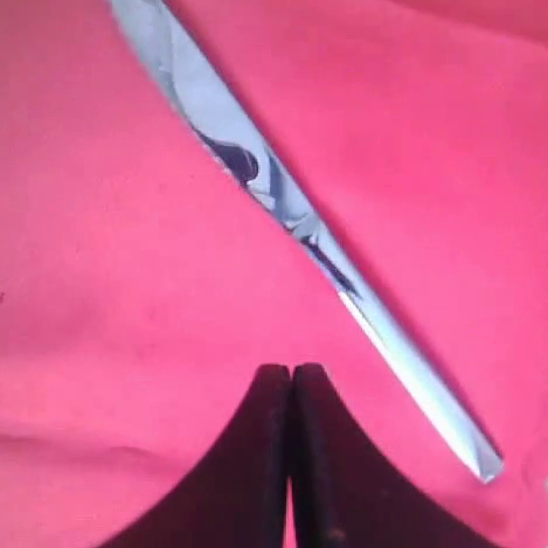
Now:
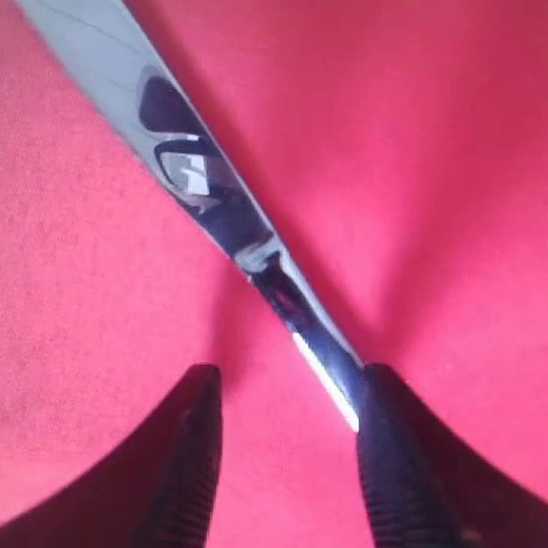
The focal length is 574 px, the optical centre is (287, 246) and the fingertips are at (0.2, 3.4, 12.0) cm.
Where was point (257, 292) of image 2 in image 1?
[311, 259]
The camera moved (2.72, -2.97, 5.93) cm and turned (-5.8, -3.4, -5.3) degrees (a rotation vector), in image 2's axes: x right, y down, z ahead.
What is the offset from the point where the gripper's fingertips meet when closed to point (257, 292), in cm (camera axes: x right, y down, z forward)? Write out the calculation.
Match in image 1: (311, 259)
Lens distortion: small
Corrected for the turn = (311, 259) rotated by (5.8, 3.4, 5.3) degrees = (347, 205)
Shift in x = 347 − 257 = 90 px
Pixels from centre = 347 − 287 = 60 px
Depth = (focal length × move right − pixels from centre × move ahead) ÷ shift = (574 × 2.72 − 60 × 5.93) ÷ 90 = (1561.28 − 355.8) ÷ 90 = 1205.48 ÷ 90 = 13.4 cm
Right of the camera = (x − centre x) × depth ÷ focal length = (257 − 287) × 13.4 ÷ 574 = -0.7 cm
Down from the camera = (y − centre y) × depth ÷ focal length = (292 − 246) × 13.4 ÷ 574 = 1.1 cm
Offset = (right, down, depth) − fingertips = (-0.7, 1.1, 13.4) − (0.2, 3.4, 12.0) = (-0.9, -2.3, 1.4) cm
Between the fingers? no
